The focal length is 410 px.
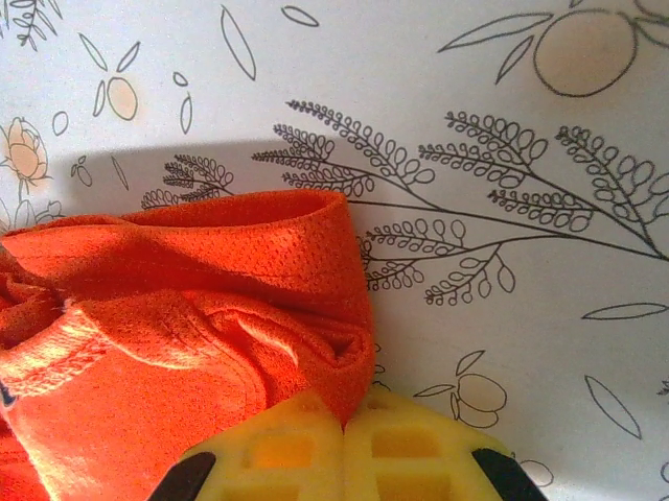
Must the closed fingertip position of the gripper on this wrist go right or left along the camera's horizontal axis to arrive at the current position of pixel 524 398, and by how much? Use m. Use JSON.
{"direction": "right", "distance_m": 0.034}

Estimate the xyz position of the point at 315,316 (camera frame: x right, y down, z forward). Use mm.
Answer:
(-4, 13, 78)

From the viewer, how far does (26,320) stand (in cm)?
9.8

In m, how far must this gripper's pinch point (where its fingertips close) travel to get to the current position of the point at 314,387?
0.023

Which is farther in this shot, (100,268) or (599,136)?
(100,268)

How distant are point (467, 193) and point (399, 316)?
28 millimetres

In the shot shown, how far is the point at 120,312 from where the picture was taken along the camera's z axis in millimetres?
78

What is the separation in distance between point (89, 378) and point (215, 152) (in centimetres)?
6.2

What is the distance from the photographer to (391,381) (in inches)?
3.46

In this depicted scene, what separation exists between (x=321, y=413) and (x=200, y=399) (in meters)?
0.033

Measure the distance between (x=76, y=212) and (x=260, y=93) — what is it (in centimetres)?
7.4

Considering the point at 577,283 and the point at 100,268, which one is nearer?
the point at 577,283

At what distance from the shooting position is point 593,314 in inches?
2.55

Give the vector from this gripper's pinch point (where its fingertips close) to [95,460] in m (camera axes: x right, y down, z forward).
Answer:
(-0.066, 0.021, 0.015)

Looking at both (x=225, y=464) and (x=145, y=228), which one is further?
(x=145, y=228)

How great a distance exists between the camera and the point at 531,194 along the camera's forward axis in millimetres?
62

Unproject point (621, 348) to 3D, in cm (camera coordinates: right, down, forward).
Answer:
(4.6, 1.6, 6.5)

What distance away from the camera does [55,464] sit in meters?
0.111

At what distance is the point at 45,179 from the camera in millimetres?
115

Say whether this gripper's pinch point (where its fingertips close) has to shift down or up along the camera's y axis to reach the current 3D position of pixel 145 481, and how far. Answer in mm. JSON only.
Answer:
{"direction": "down", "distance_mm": 26}

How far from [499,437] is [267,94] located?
0.081m

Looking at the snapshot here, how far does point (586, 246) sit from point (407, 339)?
37 mm

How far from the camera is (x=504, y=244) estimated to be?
0.067m

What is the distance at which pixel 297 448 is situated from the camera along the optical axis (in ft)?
0.233

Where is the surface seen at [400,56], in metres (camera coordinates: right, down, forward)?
(0.010, -0.030, 0.063)
